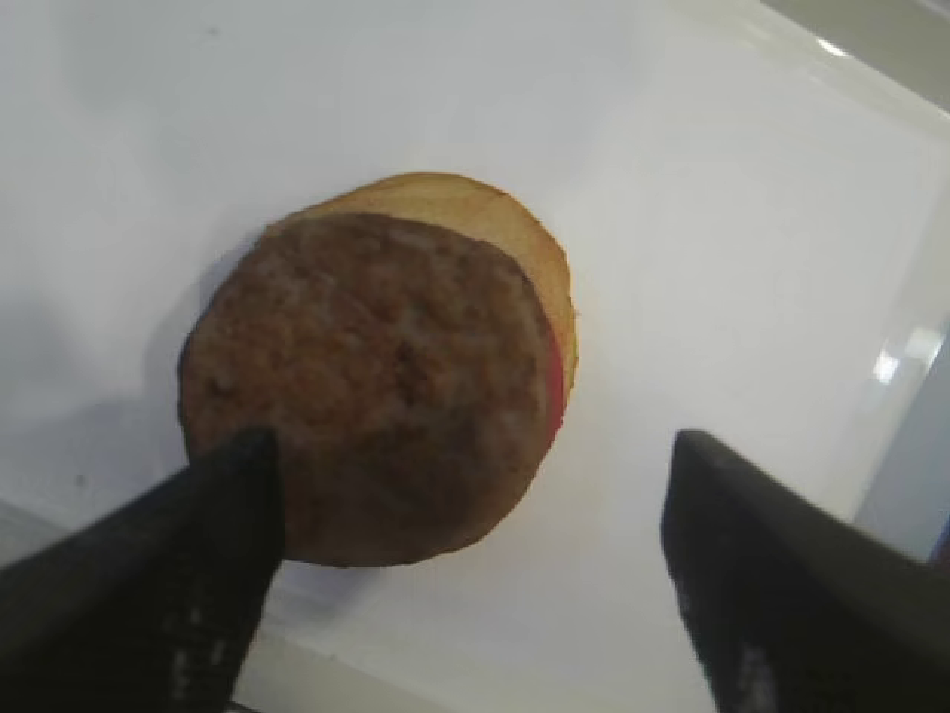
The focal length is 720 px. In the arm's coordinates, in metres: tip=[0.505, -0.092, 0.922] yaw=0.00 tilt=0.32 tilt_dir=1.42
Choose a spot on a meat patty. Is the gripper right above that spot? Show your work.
Meat patty: at (371, 386)
Where the gripper would land: (464, 426)
Error right in the picture: about -0.022 m
Error up in the picture: about 0.009 m
Picture right, in the arm's axes = (cos(yaw), sin(yaw)) = (cos(0.00), sin(0.00)) = (1.000, 0.000)
Picture up, in the arm's axes = (-sin(yaw), cos(yaw)) = (0.000, 1.000)
Move = error right * picture right + error up * picture up = -0.022 * (1.000, 0.000) + 0.009 * (0.000, 1.000) = (-0.022, 0.009) m
Goal = tip + move = (0.505, -0.092) + (-0.022, 0.009) = (0.483, -0.083) m
Distance to move = sqrt((-0.022)^2 + 0.009^2) = 0.024 m
Lined up (within 0.02 m)? 0.024 >= 0.02, so no
